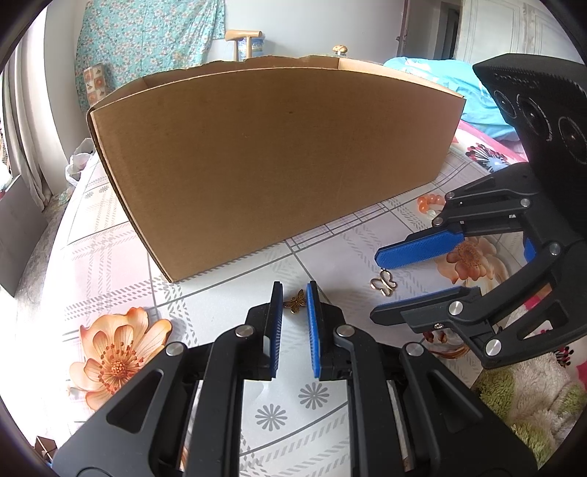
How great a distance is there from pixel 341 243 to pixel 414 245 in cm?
5.5

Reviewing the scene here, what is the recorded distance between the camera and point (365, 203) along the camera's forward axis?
0.184m

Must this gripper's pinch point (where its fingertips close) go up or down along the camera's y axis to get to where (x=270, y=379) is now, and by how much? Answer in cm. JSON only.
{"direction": "down", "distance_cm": 1.8}

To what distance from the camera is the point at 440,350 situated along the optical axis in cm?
10.5

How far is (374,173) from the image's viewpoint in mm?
159

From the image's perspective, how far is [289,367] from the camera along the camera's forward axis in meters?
0.102

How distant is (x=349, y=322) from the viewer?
0.400 ft

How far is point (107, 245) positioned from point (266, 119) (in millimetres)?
168

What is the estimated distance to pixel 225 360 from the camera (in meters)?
0.063

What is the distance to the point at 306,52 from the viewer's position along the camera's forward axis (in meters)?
1.723

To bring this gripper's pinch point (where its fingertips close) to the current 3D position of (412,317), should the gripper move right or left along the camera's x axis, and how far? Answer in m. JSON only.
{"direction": "right", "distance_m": 0.059}

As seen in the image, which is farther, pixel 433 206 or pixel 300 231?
pixel 433 206

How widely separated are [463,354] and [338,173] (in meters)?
0.149

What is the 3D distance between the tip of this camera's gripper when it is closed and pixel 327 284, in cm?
2.3

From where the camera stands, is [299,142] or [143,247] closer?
[299,142]

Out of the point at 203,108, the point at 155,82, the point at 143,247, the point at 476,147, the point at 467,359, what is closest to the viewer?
the point at 203,108

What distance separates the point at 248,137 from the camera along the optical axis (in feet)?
0.299

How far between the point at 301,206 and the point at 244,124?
0.070m

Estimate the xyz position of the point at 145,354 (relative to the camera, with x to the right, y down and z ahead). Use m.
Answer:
(-0.086, 0.069, 0.094)

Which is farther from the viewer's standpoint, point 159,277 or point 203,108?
point 159,277

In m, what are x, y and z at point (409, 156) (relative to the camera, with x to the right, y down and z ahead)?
(0.099, -0.067, 0.168)

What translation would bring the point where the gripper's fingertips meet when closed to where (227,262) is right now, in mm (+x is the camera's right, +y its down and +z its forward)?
(-45, -15, 15)

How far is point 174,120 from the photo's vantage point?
0.069m

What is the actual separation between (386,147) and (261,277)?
0.125 meters

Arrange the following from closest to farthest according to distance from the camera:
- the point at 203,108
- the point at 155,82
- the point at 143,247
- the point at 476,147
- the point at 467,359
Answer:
the point at 203,108 → the point at 467,359 → the point at 143,247 → the point at 155,82 → the point at 476,147

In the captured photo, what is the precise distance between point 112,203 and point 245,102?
0.202 metres

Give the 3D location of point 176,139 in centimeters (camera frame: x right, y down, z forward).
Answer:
(-4.7, -3.7, 7.5)
